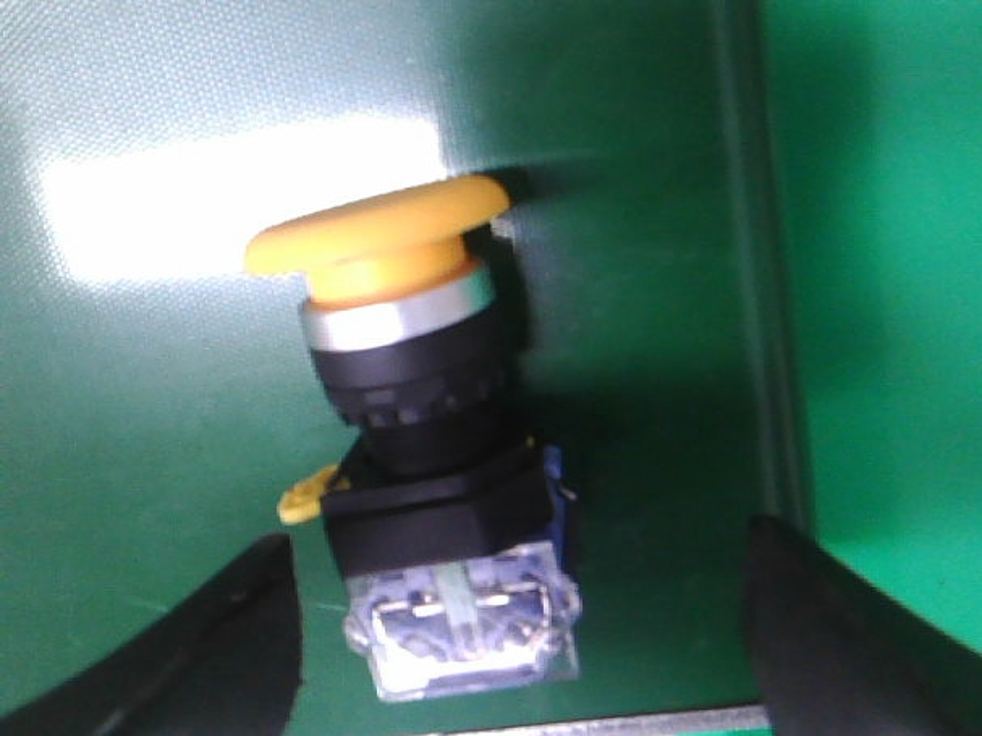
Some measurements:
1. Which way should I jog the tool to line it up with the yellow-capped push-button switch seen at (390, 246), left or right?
For alignment with the yellow-capped push-button switch seen at (390, 246), the direction of travel is left.
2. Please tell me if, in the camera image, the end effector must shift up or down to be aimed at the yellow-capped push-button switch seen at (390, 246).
To be aimed dead at the yellow-capped push-button switch seen at (390, 246), I should move in my camera view up.
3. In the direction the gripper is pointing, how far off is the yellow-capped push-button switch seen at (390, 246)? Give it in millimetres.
In the pointing direction, the distance still to close between the jaws and the yellow-capped push-button switch seen at (390, 246) is 10 mm.
